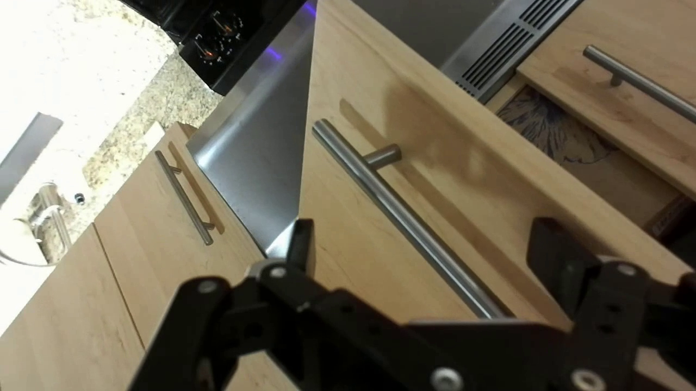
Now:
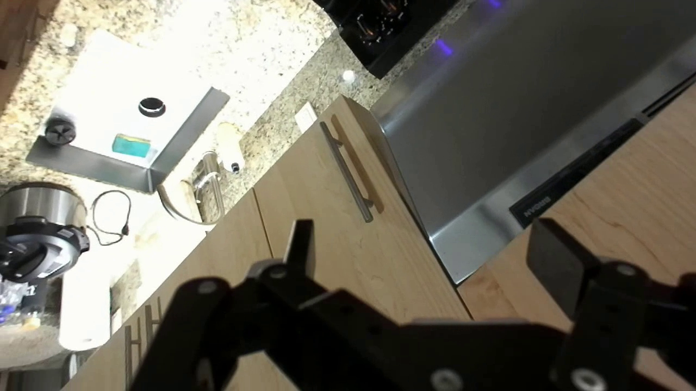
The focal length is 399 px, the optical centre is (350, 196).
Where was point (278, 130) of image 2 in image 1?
[127, 153]
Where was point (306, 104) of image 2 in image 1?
[155, 124]
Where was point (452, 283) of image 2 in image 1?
hidden
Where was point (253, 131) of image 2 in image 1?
[98, 156]
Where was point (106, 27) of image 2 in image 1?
out of view
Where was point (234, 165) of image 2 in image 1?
[77, 195]
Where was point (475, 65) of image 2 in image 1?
[269, 104]
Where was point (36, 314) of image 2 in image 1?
out of view
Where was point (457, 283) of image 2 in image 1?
hidden
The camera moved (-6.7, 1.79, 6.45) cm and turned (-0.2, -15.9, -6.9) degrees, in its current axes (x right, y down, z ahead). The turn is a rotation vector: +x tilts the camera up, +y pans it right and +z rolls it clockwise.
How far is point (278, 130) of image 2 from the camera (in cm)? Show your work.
In image 1: (127, 153)
Lens distortion: small
With the camera's turn undone = (127, 153) rotated by (0.2, 15.9, 6.9) degrees = (261, 138)
Disparity in x = 261 − 278 = -17 px
Pixels from centre = 261 − 350 = -89 px
Depth = (focal length × move right − pixels from centre × move ahead) / disparity = (399 × (-6.7) − (-89) × 6.45) / (-17) = (-2673.3 − (-574.05)) / (-17) = -2099.25 / (-17) = 123.5 cm
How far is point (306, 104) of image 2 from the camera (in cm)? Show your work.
In image 1: (155, 124)
Lens distortion: small
With the camera's turn undone = (155, 124) rotated by (0.2, 15.9, 6.9) degrees = (287, 114)
Disparity in x = 287 − 306 = -19 px
Pixels from centre = 287 − 350 = -63 px
Depth = (focal length × move right − pixels from centre × move ahead) / disparity = (399 × (-6.7) − (-63) × 6.45) / (-19) = (-2673.3 − (-406.35)) / (-19) = -2266.95 / (-19) = 119.3 cm
